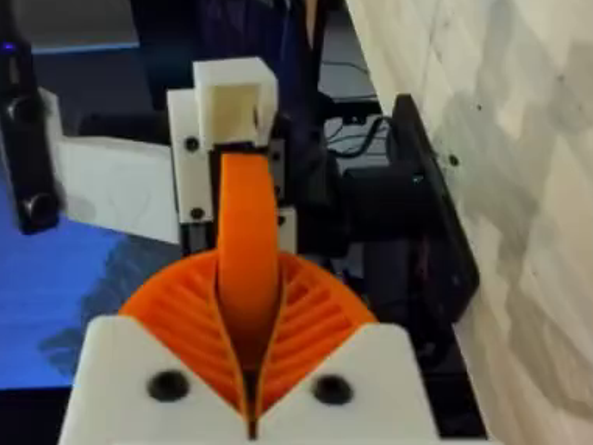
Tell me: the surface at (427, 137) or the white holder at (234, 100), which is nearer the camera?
The closer one is the white holder at (234, 100).
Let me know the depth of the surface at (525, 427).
Looks like 14.0 inches.
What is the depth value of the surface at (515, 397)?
Its depth is about 14.3 inches.
